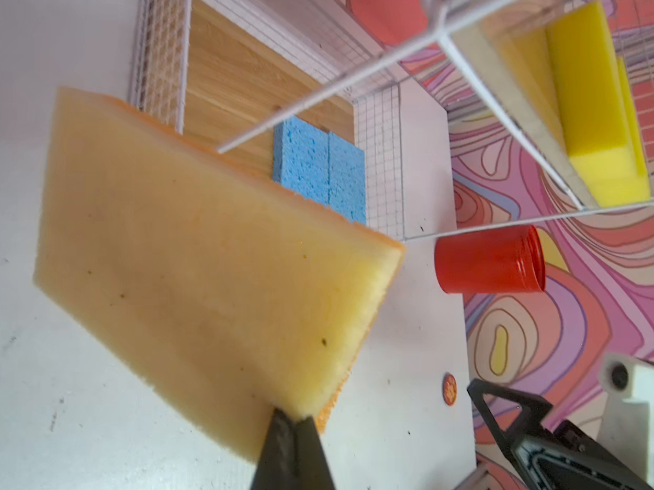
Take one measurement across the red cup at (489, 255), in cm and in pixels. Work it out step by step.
True size ≈ 10.2 cm
Edges: (488, 230), (491, 292)
Apparent size = √((491 − 488)² + (292 − 230)²) = 62 px
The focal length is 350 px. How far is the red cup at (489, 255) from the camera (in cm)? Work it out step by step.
Depth = focal length × true size / apparent size = 350 × 10.2 / 62 = 57.6 cm
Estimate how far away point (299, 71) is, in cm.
42.1
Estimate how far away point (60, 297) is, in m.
0.126
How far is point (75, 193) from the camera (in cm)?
11.8
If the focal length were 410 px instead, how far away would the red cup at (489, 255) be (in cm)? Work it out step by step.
Depth = focal length × true size / apparent size = 410 × 10.2 / 62 = 67.5 cm
